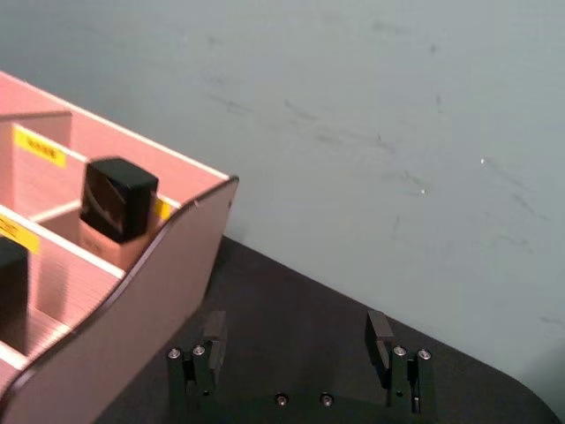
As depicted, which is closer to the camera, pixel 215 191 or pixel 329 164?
pixel 215 191

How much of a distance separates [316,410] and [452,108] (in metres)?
0.324

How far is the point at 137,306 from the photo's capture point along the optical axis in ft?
0.668

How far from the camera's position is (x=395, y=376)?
4.96 inches

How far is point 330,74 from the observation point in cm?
36.2

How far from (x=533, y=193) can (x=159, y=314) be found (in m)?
0.357

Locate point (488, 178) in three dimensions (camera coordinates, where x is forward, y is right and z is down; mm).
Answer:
(346, 209, -34)

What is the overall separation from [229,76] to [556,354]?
48.1 centimetres

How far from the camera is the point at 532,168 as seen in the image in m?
0.330

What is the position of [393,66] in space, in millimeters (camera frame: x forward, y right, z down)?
(341, 111, -144)

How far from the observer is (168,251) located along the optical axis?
21.2cm

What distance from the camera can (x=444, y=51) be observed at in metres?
0.323

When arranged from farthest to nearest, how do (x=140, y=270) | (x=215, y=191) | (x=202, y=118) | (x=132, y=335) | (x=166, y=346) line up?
(x=202, y=118) → (x=166, y=346) → (x=215, y=191) → (x=132, y=335) → (x=140, y=270)

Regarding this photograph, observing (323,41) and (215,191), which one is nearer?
(215,191)

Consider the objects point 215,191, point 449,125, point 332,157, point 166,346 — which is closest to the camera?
point 215,191

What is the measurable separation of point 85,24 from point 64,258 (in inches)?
14.75

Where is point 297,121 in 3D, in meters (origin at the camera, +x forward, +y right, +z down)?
(0.390, 0.019, -0.102)

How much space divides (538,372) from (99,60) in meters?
0.654

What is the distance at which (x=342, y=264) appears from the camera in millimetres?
431

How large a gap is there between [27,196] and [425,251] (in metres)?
0.391

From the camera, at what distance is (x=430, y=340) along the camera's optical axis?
1.305 feet

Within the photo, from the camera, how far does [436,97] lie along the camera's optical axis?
33.8 centimetres

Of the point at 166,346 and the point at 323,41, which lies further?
the point at 323,41
